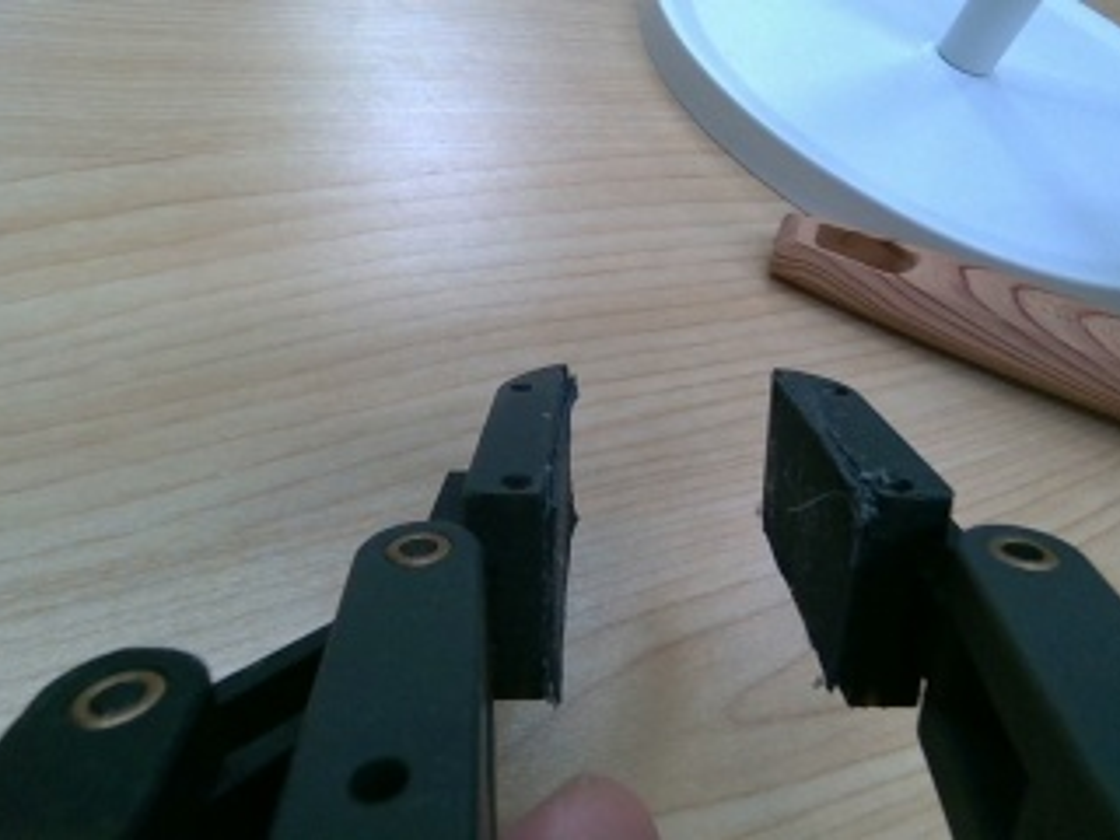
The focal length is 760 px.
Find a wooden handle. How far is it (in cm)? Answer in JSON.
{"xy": [1093, 358], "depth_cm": 15.6}
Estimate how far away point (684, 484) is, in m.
0.133
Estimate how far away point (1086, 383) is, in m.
0.157
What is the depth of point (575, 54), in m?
0.207
